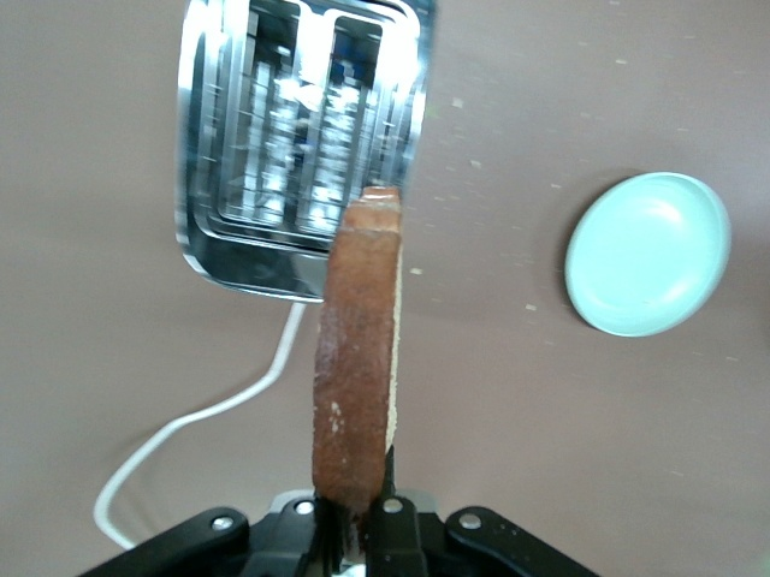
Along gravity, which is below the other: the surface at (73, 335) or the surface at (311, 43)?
surface at (73, 335)
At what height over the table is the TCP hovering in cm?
37.2
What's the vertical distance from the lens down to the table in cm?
50.7
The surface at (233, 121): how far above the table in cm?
17.9
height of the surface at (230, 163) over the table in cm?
18.0
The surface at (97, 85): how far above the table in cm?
0.0
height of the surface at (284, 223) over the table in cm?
18.2
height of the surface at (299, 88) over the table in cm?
17.9
